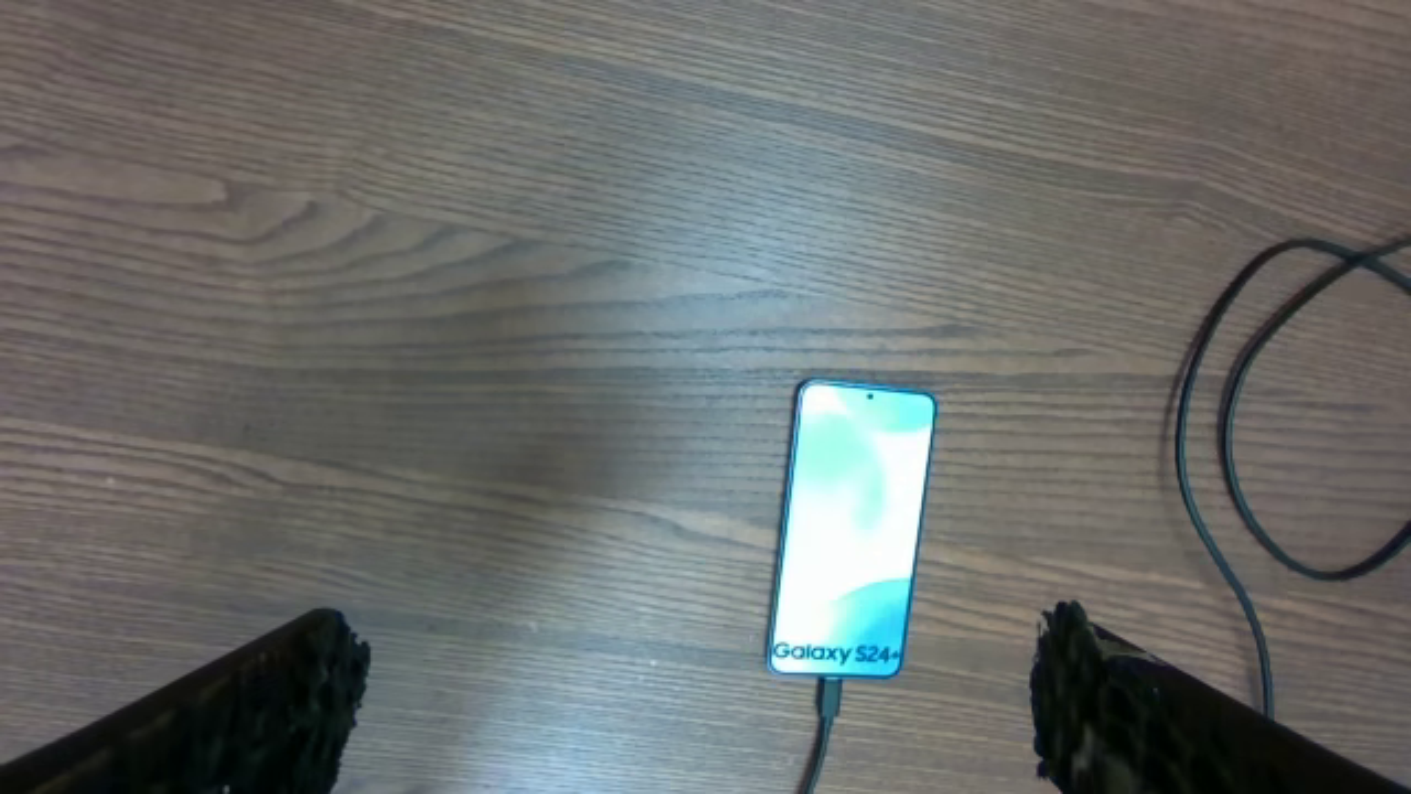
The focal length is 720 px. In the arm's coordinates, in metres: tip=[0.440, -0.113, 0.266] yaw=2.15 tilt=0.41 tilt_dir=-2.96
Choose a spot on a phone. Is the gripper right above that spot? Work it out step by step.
Phone: pixel (865, 426)
Going straight down, the gripper lands at: (614, 420)
Gap right in the image ≈ 0.129 m
Gap up in the image ≈ -0.002 m
Image right, in the arm's axes = (cos(yaw), sin(yaw)) = (cos(2.15), sin(2.15)) = (-0.547, 0.837)
Image up, in the arm's axes = (-sin(yaw), cos(yaw)) = (-0.837, -0.547)
Move = gap right × image right + gap up × image up = 0.129 × (-0.547, 0.837) + (-0.002) × (-0.837, -0.547) = (-0.069, 0.109) m
Target = tip + move = (0.440, -0.113) + (-0.069, 0.109) = (0.371, -0.004) m
Length of the move = √((-0.069)² + 0.109²) = 0.129 m
Lined up (within 0.02 m)? 0.129 ≥ 0.02, so no
